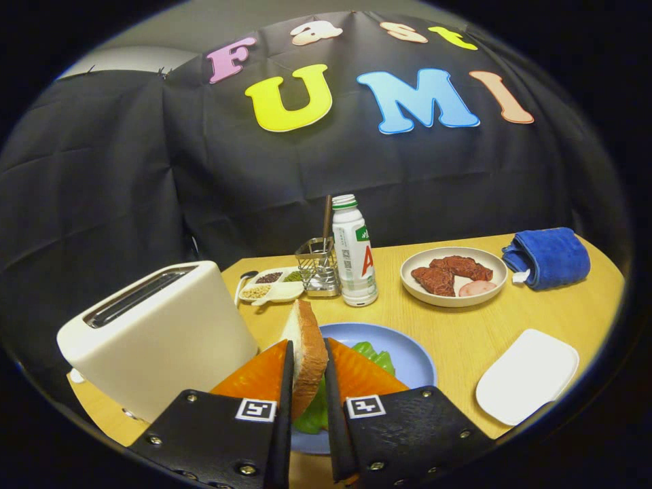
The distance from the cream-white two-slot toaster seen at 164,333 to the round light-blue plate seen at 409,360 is 25.1 cm.
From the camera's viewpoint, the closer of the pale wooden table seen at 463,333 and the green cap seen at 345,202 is the pale wooden table.
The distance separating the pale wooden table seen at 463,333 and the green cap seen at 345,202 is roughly 27.9 cm.
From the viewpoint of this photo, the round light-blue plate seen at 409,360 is 20.5 cm away.
